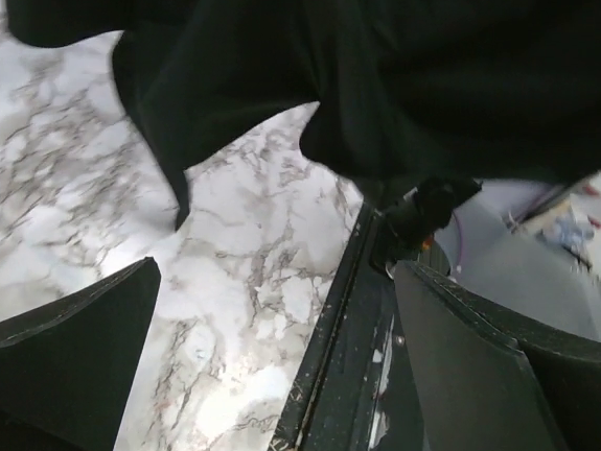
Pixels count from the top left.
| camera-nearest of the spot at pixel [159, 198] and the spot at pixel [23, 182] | The spot at pixel [23, 182] |
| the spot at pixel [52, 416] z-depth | 0.082m |
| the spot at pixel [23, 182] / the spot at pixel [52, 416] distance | 0.339m |
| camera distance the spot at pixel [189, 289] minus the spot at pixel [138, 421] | 0.084m |
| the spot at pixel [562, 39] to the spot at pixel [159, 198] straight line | 0.373m |
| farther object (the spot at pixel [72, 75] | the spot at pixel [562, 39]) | The spot at pixel [72, 75] |
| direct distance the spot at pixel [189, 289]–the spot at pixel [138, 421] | 0.118m |
